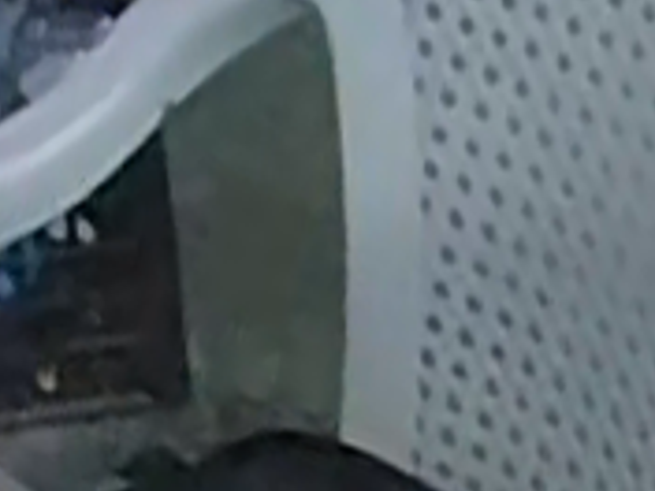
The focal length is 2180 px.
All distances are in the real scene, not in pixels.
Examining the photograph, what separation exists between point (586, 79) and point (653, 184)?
4.8 cm

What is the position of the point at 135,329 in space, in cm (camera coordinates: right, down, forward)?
(-14.0, 6.1, 159.3)

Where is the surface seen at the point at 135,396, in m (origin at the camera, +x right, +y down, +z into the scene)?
(-0.143, 0.113, 1.625)

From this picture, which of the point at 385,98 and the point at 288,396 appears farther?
the point at 288,396

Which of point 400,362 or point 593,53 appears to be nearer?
point 593,53

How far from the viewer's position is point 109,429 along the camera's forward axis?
1.657 metres

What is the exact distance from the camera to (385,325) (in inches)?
37.98

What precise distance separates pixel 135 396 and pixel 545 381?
748 mm

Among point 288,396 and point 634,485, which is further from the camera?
point 288,396

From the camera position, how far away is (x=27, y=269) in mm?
1555

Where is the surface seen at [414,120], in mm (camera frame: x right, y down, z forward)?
(35, -51, 900)

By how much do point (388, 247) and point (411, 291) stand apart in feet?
0.074

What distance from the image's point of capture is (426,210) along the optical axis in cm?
92.3

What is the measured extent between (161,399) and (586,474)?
0.763m

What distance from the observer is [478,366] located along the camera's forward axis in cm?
93.3

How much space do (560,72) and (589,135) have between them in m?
0.027

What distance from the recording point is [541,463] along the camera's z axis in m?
0.925

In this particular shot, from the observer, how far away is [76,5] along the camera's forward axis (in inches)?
59.35

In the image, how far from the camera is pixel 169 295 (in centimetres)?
158.2

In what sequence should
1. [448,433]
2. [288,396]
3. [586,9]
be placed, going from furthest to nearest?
[288,396], [448,433], [586,9]

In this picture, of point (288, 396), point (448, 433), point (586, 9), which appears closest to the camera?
point (586, 9)

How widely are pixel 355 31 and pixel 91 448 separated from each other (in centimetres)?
83.4

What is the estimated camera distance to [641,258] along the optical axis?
86.5 cm
